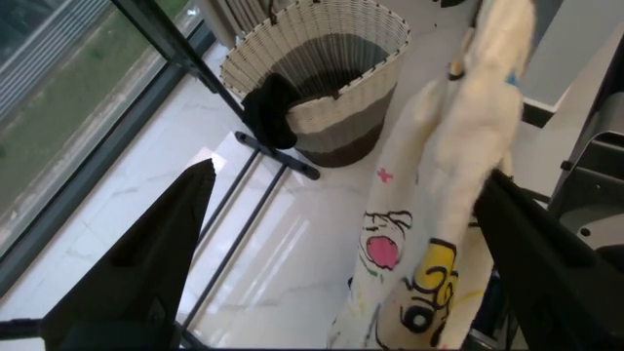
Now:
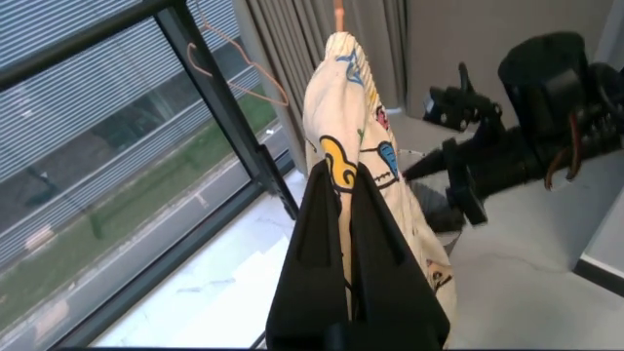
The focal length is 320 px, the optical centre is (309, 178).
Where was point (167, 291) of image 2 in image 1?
[102, 196]
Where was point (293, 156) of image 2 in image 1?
[212, 28]
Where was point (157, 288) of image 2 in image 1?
[90, 195]
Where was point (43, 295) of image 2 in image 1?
out of view
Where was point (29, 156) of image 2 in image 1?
out of view
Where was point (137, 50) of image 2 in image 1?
out of view
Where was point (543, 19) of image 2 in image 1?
out of view
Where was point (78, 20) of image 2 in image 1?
out of view
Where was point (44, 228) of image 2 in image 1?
out of view
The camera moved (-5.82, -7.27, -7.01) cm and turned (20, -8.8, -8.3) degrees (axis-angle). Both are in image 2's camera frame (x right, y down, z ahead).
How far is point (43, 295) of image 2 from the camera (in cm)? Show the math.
In image 1: out of view, so can't triangulate
Depth by eye ~ 128.9 cm
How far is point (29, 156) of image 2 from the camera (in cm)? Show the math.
In image 1: out of view, so can't triangulate
Depth by eye ~ 108.2 cm
